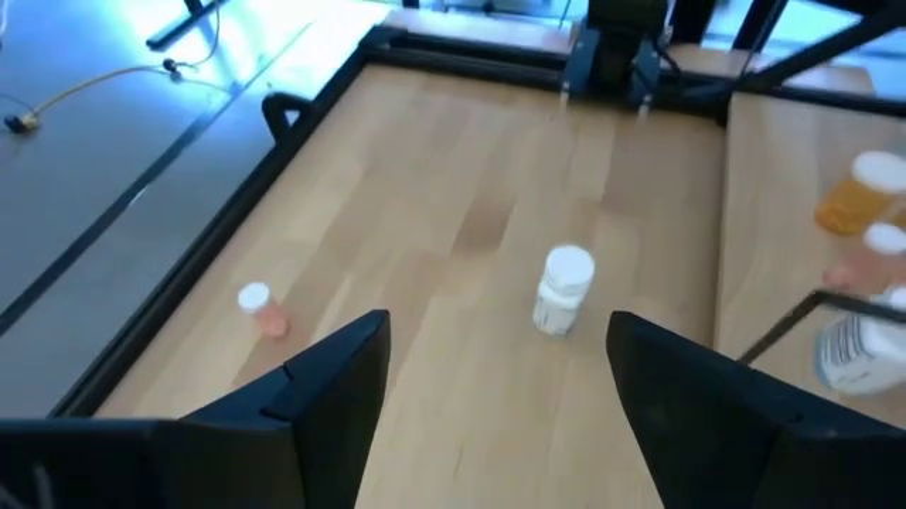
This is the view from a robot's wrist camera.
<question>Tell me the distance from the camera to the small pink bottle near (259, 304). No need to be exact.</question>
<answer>About 387 millimetres</answer>
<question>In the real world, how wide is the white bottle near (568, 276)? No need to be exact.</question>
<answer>About 39 millimetres</answer>
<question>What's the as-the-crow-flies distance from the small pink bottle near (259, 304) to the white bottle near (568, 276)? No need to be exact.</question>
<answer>About 258 millimetres</answer>
